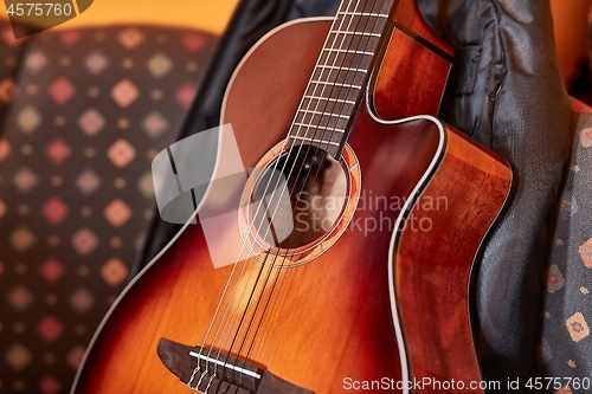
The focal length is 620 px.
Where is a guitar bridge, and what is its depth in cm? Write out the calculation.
Location: (220, 372)
Edges: (159, 355), (313, 393)
Size in the image = sqrt((313 - 159)^2 + (393 - 355)^2) = 159 px
Physical size: about 17.0 cm
Depth = focal length * physical size / size in the image = 620 * 17.0 / 159 = 66.3 cm
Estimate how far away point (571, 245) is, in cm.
71.2
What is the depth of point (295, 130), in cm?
74.2
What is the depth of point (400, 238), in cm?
62.6
